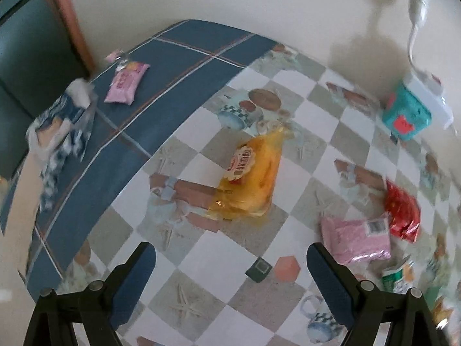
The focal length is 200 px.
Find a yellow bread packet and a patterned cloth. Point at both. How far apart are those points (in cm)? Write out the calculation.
Yellow bread packet: at (246, 188), depth ≈ 18.1 cm
Patterned cloth: at (251, 327), depth ≈ 17.6 cm
Offset across the image ≈ 15.0 cm
Depth offset = 18.1 − 17.6 = 0.5 cm
Total distance = √(offset across the image² + depth offset²) = √(15.0² + 0.5²) = 15.0 cm
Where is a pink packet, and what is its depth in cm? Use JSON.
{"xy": [125, 82], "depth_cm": 25.4}
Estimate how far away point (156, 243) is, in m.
0.205
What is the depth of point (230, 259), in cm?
20.2
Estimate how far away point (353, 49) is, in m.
0.259
